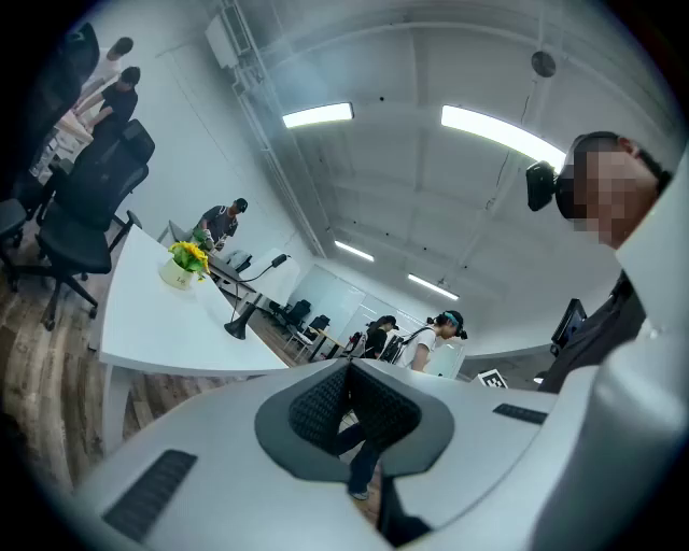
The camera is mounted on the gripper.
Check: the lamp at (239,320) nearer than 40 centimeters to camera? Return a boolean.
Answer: False
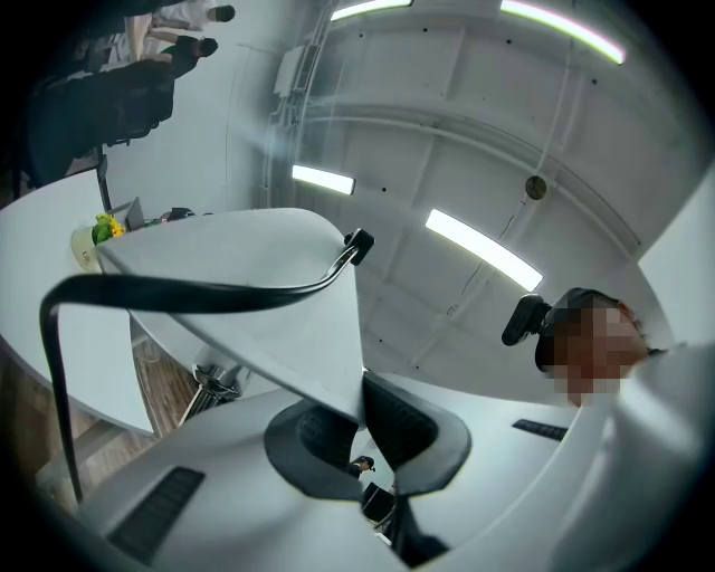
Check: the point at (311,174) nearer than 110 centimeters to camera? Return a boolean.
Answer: False
